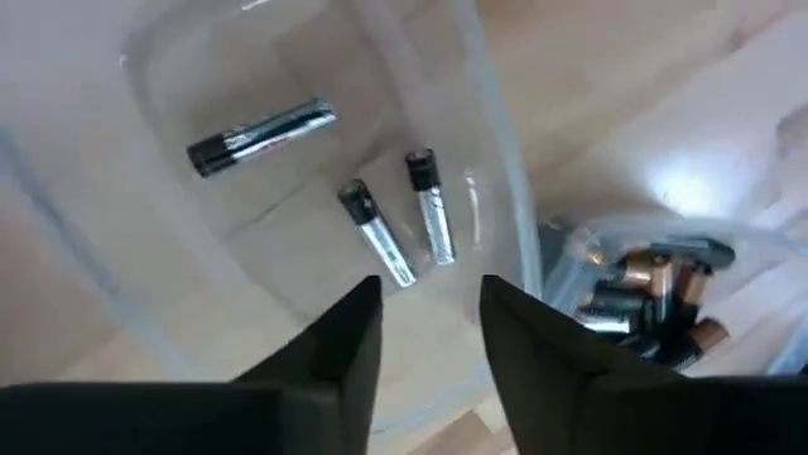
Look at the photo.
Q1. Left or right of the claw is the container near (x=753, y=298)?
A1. right

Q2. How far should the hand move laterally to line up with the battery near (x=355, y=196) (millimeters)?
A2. 27 millimeters to the left

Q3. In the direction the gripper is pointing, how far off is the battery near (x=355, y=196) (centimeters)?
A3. roughly 4.7 centimeters

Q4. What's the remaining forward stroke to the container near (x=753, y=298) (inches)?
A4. roughly 5.3 inches

